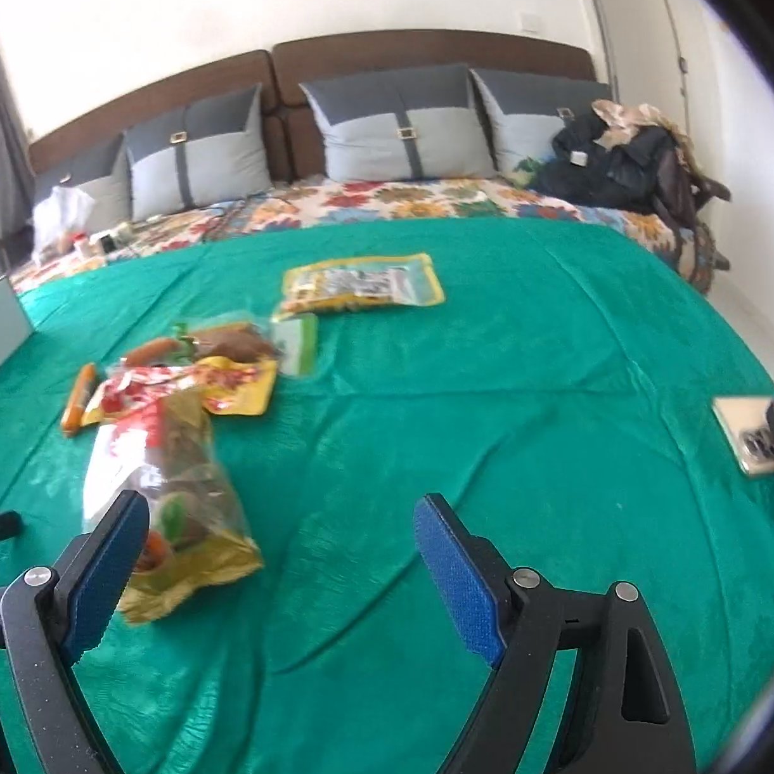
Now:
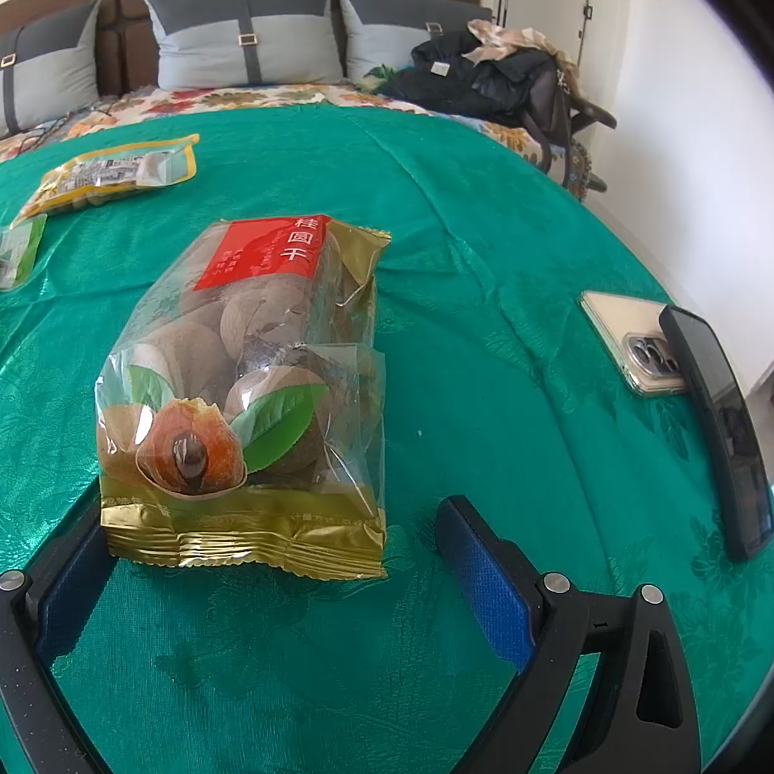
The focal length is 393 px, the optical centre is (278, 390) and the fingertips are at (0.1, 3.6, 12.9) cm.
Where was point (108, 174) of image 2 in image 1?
[366, 287]
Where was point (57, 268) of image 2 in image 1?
[343, 367]
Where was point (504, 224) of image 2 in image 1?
[660, 341]
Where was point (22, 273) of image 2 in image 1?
[306, 365]
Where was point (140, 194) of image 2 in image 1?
[394, 308]
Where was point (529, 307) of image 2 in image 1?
[680, 415]
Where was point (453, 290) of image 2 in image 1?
[632, 406]
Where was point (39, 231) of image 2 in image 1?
[313, 329]
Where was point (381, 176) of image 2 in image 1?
[571, 301]
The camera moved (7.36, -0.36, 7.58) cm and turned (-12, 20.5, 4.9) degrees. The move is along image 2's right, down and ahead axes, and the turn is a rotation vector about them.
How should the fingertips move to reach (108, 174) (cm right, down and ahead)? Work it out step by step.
In image 1: (366, 287)
Lens distortion: too large to triangulate
Estimated depth ≈ 23.5 cm
Right of the camera ≈ -12.4 cm
Down from the camera ≈ -15.7 cm
Offset = (right, down, depth) − fingertips = (-12.4, -15.7, 23.5) − (0.1, 3.6, 12.9) = (-12.5, -19.3, 10.6) cm
Between the fingers? no
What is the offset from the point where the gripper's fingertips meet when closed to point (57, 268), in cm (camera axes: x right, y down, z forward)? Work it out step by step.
In image 1: (343, 367)
Lens distortion: too large to triangulate
Estimated depth ≈ 19.9 cm
Right of the camera ≈ -13.2 cm
Down from the camera ≈ -7.3 cm
Offset = (right, down, depth) − fingertips = (-13.2, -7.3, 19.9) − (0.1, 3.6, 12.9) = (-13.3, -10.9, 7.0) cm
Between the fingers? no
